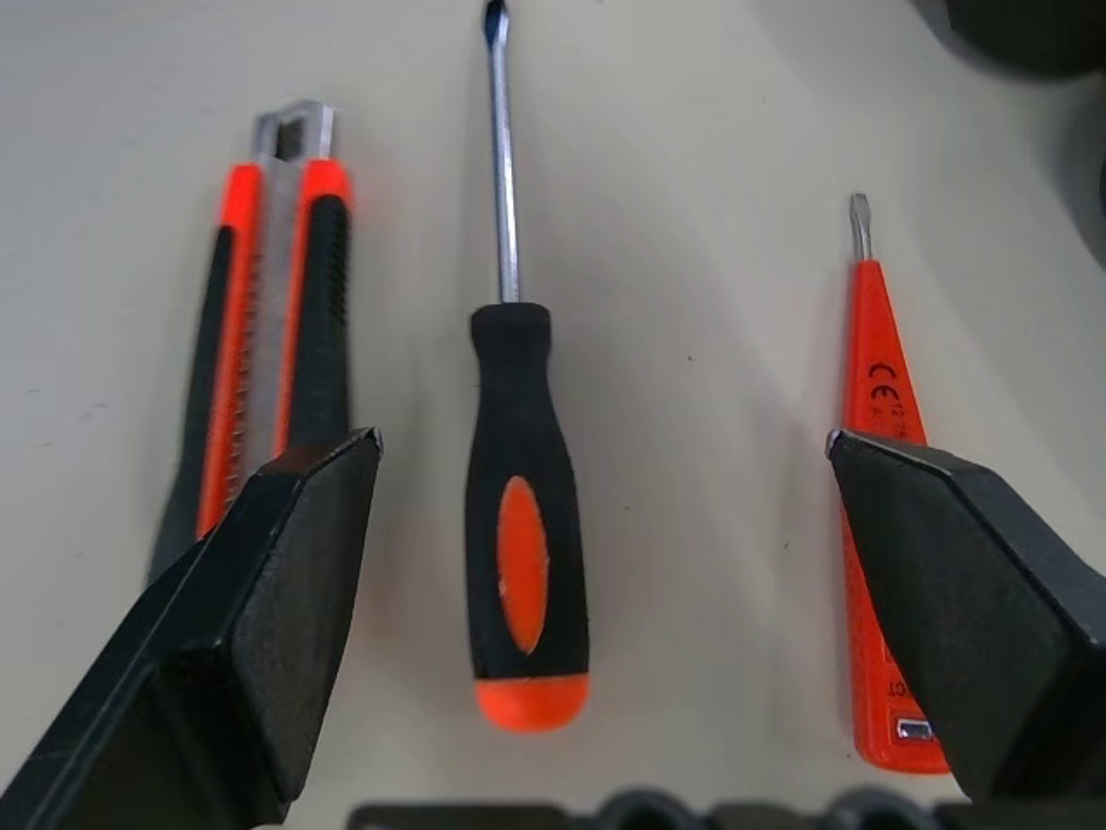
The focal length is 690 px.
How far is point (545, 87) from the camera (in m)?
0.166
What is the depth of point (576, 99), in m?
0.165
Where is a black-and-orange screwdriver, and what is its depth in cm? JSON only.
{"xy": [527, 604], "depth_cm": 11.8}
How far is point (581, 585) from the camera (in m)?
0.123
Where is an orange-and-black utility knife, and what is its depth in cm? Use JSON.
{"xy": [270, 363], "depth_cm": 14.5}
